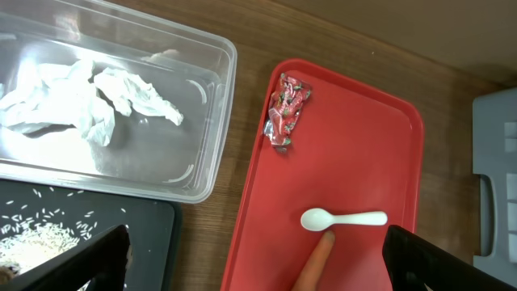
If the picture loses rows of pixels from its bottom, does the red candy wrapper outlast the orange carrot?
Yes.
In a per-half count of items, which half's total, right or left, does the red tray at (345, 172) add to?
Right.
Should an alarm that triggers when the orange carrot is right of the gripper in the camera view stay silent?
No.
